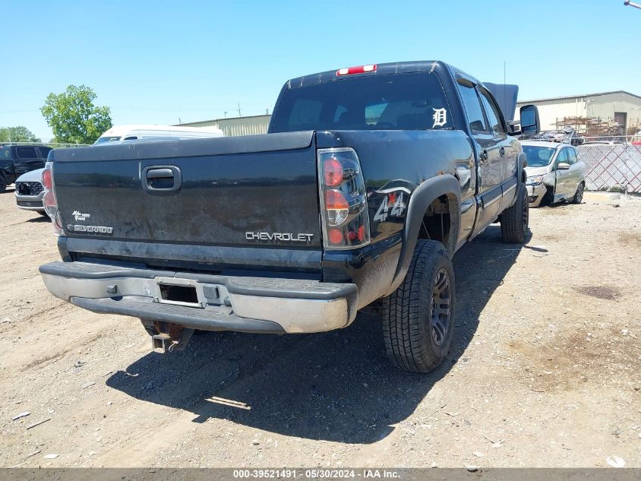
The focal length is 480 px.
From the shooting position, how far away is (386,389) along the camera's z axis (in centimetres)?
315

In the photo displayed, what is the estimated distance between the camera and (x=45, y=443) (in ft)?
9.18

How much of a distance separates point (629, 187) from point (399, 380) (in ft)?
47.4

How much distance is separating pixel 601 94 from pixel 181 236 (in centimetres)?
5046

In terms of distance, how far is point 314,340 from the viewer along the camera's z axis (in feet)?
12.9

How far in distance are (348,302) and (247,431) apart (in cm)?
111

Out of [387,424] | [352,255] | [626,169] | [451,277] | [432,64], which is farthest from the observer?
[626,169]

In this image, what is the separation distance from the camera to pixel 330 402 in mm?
3041

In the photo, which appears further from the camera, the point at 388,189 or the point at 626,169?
the point at 626,169

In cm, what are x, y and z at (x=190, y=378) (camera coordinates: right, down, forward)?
(-95, 101, 347)

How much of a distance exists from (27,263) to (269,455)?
6170 millimetres

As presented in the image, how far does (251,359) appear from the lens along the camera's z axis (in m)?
3.67

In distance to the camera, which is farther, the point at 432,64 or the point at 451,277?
the point at 432,64

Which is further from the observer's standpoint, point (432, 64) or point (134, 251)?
point (432, 64)

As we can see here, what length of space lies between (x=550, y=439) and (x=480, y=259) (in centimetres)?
392

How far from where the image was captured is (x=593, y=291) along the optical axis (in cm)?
489

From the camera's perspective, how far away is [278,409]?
118 inches

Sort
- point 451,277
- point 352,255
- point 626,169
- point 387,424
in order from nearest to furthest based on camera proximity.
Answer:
point 352,255, point 387,424, point 451,277, point 626,169

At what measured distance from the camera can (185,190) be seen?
104 inches

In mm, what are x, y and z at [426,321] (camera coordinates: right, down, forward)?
(667, 511, 2993)

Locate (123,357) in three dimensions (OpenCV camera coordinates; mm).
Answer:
(-1607, 953, 3874)

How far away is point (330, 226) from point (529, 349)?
2.19 m

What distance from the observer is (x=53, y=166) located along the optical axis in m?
3.07
